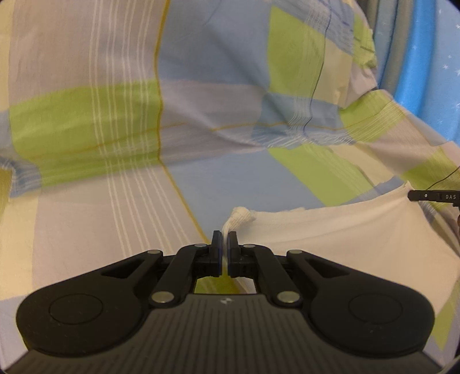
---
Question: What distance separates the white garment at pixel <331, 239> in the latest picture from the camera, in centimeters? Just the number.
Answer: 19.7

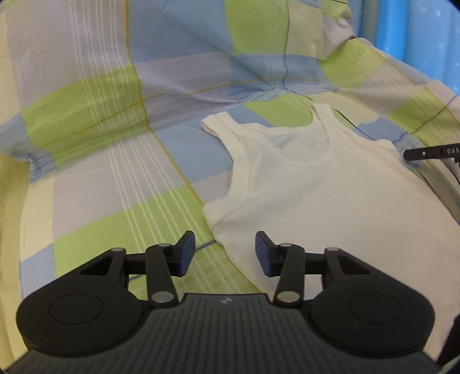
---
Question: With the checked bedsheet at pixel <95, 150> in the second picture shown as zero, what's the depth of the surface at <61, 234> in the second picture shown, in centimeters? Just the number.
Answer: -9.5

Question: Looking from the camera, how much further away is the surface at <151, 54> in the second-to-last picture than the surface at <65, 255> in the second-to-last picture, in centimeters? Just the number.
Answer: 3.6

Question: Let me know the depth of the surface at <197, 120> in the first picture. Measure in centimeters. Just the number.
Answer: 25.6

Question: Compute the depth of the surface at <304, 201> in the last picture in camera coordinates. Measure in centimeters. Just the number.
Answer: 20.9

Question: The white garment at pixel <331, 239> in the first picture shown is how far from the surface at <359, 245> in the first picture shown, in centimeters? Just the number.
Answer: 4.1

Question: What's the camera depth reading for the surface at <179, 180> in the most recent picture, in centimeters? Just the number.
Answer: 23.0

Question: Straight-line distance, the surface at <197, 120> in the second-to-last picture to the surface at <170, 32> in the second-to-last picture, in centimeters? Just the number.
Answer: 11.5

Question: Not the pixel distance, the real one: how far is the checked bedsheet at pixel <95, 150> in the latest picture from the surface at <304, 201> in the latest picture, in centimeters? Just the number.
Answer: 28.5

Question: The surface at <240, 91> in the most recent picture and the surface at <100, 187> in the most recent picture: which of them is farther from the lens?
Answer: surface at <240, 91> in the most recent picture

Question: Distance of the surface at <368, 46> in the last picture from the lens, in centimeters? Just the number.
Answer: 40.2

